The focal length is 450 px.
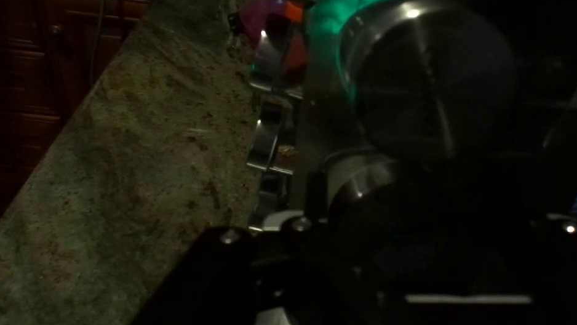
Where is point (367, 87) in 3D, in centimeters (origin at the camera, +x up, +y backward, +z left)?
(2.0, -12.1, -2.2)

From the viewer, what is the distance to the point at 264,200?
307 millimetres

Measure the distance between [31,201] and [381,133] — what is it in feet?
1.17

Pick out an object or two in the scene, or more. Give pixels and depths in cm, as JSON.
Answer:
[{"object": "metal lid", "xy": [360, 188], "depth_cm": 14.1}]

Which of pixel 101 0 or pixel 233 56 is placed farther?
pixel 101 0

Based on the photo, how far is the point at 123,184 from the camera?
0.41m

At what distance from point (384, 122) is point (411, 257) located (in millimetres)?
53

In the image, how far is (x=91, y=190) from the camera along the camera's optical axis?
0.41 m

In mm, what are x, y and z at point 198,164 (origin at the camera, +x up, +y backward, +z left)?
(-1, -446, 86)

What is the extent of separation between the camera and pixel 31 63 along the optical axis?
3.205 feet

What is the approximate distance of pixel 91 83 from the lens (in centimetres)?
100.2

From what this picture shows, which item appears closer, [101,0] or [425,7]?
[425,7]

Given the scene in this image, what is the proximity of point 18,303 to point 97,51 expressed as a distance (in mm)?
737

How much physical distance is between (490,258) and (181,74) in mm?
482

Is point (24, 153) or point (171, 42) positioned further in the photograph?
point (24, 153)

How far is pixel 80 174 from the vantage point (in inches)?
16.46

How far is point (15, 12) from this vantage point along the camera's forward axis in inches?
35.64

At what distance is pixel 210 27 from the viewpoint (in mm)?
673
